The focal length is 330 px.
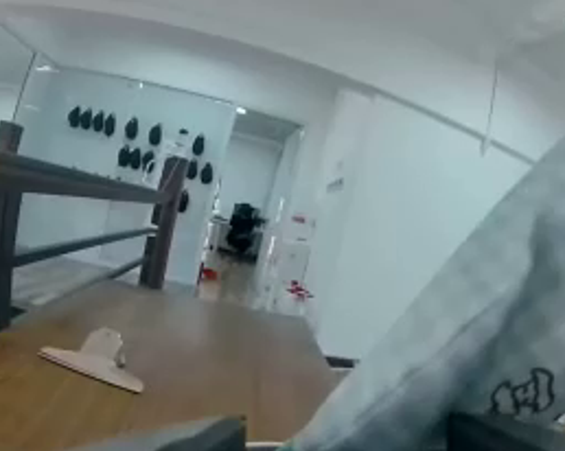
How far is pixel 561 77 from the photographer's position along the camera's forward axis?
2.46 m

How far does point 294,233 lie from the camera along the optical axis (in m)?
3.38

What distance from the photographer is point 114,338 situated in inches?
18.67

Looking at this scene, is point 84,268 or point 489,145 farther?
point 84,268

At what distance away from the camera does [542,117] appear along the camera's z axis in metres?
2.46

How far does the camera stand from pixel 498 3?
2239mm

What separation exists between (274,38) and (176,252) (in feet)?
9.09

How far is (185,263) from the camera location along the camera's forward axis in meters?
4.07

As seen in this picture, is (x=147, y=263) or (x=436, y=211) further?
(x=436, y=211)

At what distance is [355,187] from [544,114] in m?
2.08

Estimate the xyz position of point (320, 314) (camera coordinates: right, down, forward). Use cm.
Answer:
(27.4, 65.8, 235.8)

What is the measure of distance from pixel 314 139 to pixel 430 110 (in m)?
1.85

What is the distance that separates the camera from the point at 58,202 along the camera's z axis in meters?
3.83

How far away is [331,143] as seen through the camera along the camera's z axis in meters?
3.56

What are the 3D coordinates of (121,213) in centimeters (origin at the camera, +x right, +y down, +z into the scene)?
(-197.6, -16.6, 396.4)

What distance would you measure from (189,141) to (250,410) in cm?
400.8

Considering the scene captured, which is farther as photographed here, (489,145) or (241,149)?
(241,149)
